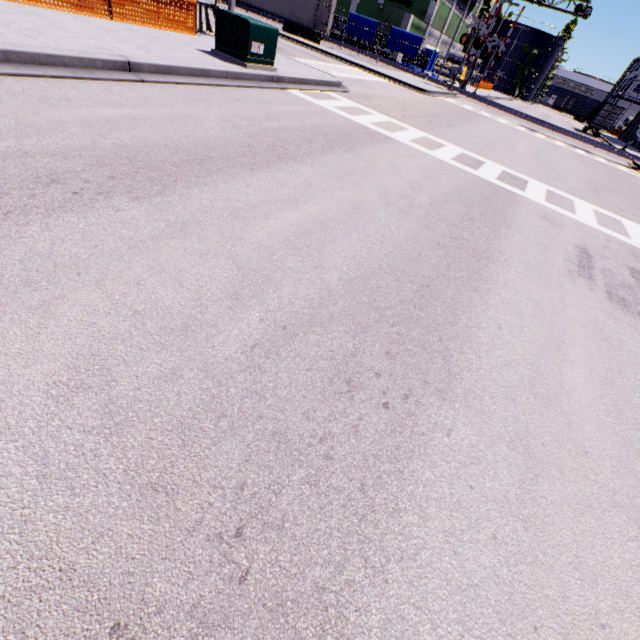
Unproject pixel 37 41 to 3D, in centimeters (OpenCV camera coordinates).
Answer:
(-531, -524, 602)

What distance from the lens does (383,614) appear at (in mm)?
1546

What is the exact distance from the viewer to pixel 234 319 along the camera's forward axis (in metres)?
2.66

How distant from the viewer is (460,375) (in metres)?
2.89

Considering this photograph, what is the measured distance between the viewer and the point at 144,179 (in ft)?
12.9

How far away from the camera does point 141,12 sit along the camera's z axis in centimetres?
1016

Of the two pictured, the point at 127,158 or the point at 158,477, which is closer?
the point at 158,477

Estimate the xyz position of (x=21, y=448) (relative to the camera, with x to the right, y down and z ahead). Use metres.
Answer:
(-1.53, 0.66, 1.64)

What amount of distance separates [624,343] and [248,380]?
4795 millimetres

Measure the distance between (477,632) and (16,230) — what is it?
426cm

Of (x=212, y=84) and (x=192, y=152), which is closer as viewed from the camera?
(x=192, y=152)

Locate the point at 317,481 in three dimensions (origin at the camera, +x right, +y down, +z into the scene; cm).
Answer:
(-1, 96, 191)

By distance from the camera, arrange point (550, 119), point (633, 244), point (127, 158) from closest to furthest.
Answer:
point (127, 158) → point (633, 244) → point (550, 119)

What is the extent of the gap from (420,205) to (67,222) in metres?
5.21

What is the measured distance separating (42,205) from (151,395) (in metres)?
2.47

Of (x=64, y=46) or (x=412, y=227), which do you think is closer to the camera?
(x=412, y=227)

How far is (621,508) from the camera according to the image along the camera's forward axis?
233 cm

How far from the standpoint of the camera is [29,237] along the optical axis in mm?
2721

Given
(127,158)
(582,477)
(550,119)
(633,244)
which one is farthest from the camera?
(550,119)

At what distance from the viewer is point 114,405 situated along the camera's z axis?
192 centimetres

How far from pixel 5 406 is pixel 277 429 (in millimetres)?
1507

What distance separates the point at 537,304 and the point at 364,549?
3.95 m

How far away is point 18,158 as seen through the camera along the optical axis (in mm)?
3533
